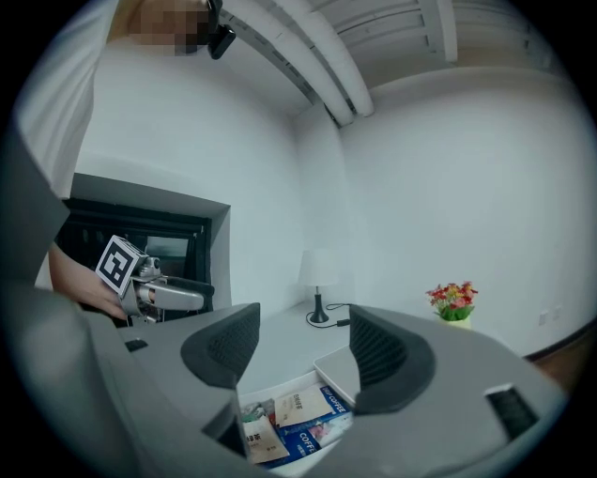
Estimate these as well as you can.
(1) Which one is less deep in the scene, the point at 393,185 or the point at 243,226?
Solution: the point at 243,226
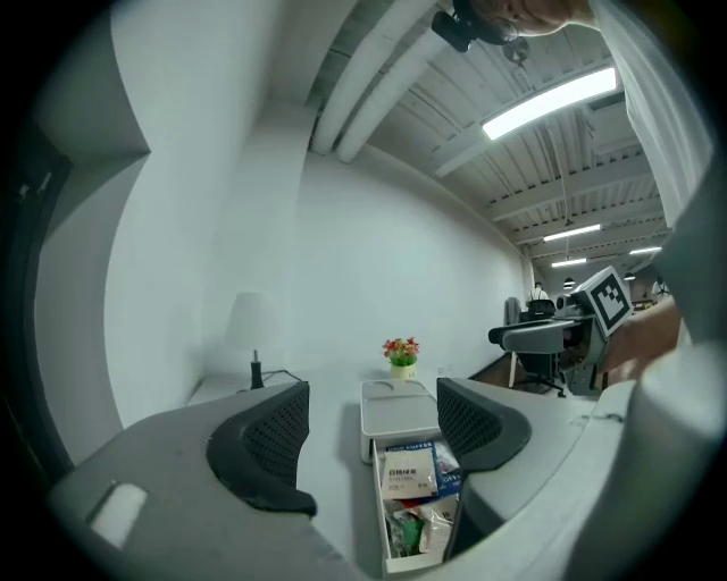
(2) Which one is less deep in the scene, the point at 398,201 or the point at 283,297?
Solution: the point at 283,297
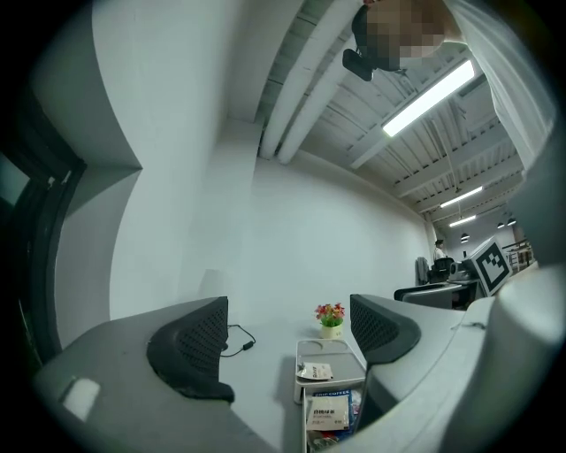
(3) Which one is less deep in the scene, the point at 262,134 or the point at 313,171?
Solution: the point at 262,134
